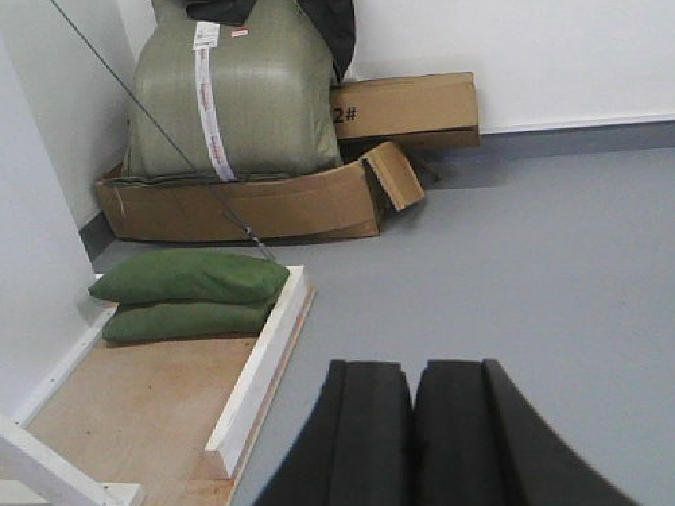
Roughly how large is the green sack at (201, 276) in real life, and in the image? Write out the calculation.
True span: about 44.7 cm
Edge pixels: (104, 276), (287, 276)
Span in pixels = 287 - 104 = 183 px
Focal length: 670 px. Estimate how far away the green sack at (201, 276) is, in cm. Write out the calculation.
Depth = focal length * true span / span in pixels = 670 * 44.7 / 183 = 163.7 cm
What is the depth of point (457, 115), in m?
2.111
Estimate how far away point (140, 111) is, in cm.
191.3
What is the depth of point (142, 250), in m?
2.164
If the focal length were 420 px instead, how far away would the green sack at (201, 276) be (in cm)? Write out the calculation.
Depth = focal length * true span / span in pixels = 420 * 44.7 / 183 = 102.6 cm
